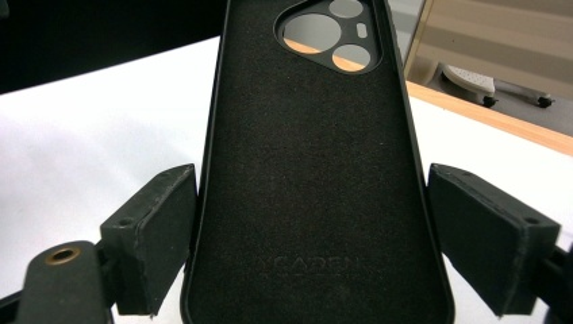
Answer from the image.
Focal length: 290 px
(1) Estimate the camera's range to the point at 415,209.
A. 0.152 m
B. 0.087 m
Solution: B
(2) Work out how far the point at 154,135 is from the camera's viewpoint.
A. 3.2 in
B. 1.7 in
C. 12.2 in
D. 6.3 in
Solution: C
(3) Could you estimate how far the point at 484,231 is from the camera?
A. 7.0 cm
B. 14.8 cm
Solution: A
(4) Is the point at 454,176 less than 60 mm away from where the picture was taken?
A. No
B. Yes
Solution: A
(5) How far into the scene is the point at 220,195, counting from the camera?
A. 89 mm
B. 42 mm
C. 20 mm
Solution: A
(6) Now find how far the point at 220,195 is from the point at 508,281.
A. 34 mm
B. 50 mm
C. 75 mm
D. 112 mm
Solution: C
